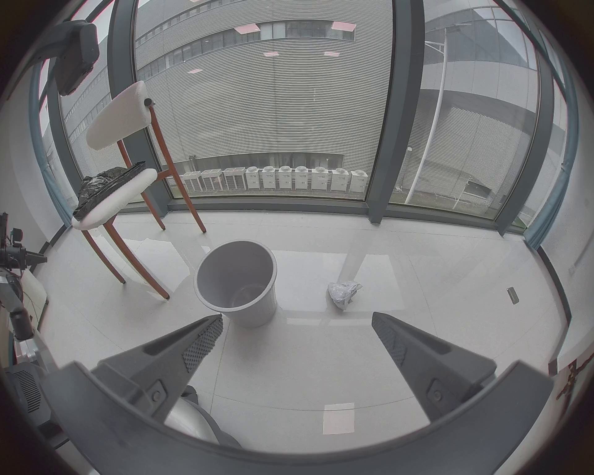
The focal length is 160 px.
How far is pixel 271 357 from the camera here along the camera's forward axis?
43.7 centimetres

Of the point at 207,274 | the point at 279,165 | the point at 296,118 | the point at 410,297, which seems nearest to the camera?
the point at 207,274

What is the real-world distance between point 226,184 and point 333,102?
791 mm

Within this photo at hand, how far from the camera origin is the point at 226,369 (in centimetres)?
39.8

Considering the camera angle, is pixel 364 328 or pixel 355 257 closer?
pixel 364 328

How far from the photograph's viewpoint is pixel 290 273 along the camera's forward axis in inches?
26.26

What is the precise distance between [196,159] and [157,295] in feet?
2.653

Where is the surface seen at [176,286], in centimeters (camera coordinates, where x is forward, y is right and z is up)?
(60.2, -53.7, -21.8)

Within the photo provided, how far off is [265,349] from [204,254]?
0.541m

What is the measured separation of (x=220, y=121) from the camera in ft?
2.311

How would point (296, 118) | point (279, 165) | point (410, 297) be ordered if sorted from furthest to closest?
point (279, 165) → point (296, 118) → point (410, 297)

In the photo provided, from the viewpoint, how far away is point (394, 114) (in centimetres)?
54.6

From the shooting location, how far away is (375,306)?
55.3 centimetres

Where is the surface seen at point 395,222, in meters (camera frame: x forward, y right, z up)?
(0.913, 0.627, 0.099)

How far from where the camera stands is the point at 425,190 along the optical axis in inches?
34.20

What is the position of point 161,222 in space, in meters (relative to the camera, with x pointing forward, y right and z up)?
(0.837, -0.864, 0.096)

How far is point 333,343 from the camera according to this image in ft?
1.530

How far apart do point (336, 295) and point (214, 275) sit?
41.7cm

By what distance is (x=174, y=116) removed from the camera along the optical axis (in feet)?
2.154

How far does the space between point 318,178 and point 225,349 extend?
0.933 metres

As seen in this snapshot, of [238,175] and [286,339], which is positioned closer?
[286,339]

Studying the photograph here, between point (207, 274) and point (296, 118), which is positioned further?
point (296, 118)

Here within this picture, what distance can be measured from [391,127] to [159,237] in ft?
4.684
